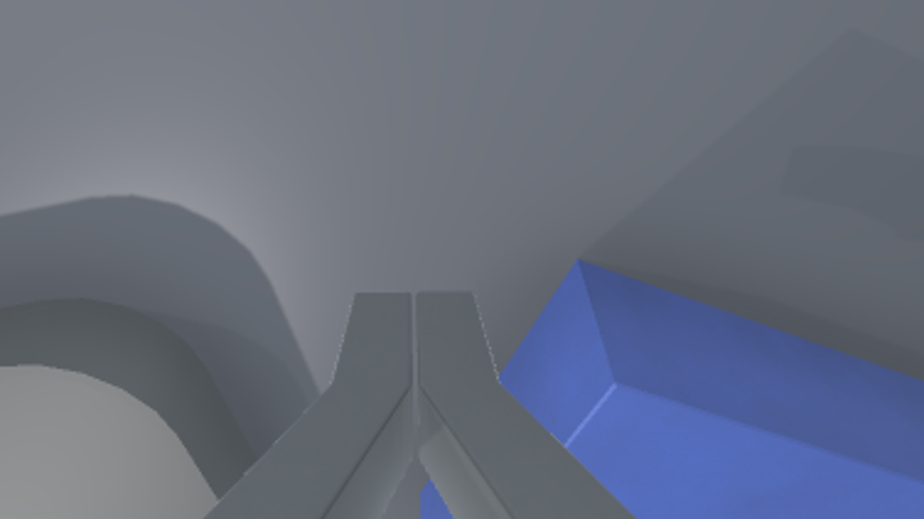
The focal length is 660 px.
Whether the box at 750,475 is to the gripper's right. Yes.
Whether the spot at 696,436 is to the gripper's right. Yes.
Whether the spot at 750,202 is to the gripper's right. Yes.
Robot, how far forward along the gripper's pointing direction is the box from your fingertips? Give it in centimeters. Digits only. 4.5
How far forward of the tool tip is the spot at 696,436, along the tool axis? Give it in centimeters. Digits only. 4.6
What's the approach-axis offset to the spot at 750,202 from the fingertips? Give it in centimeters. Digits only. 10.2
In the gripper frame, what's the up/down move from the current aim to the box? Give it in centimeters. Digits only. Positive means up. -10.2
